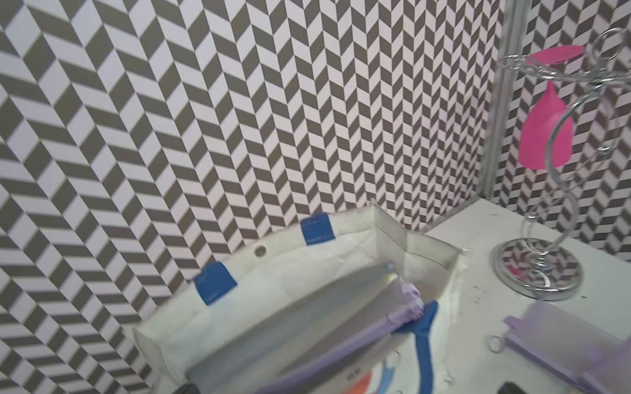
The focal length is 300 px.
Between the spot at pixel x=618, y=64 and the spot at pixel x=178, y=304, the one that lies farther from the camera is the spot at pixel x=618, y=64.
The z-distance from the camera to the spot at pixel x=71, y=6 is 30.3 centimetres.
In this image, the depth of the spot at pixel x=58, y=345 is roughly 39.6 centimetres.
The spot at pixel x=103, y=363 appears at a camera distance of 43.7 centimetres.
